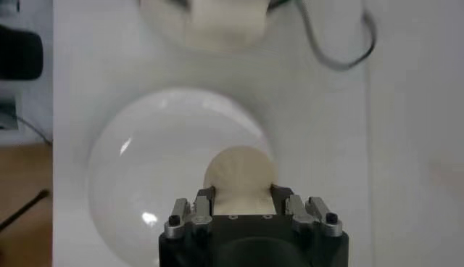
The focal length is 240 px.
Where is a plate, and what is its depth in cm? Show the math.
Pixel: (145, 166)
Edges: (98, 230), (226, 98)
Size in pixels = √((226 − 98)² + (230 − 98)²) = 184 px
Real size ≈ 29.8 cm
Depth = focal length × real size / size in pixels = 240 × 29.8 / 184 = 38.9 cm
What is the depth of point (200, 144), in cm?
42.6
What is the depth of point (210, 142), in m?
0.429
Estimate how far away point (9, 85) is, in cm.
80.1
